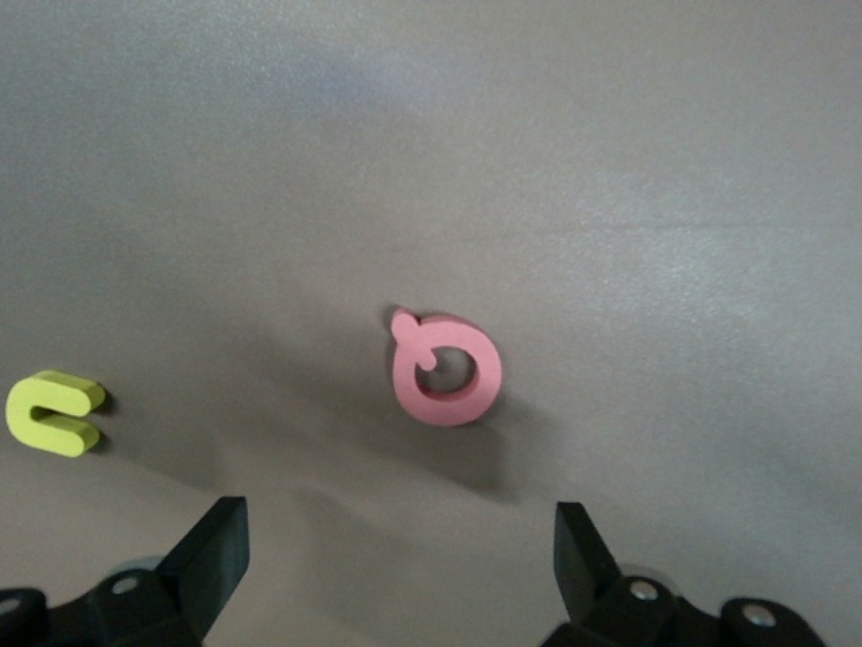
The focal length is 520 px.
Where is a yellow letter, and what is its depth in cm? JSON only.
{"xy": [55, 411], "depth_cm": 16.4}
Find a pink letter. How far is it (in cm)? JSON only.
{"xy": [446, 368], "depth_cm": 16.0}
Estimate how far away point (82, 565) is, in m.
0.179
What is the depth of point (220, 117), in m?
0.142
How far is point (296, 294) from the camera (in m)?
0.155
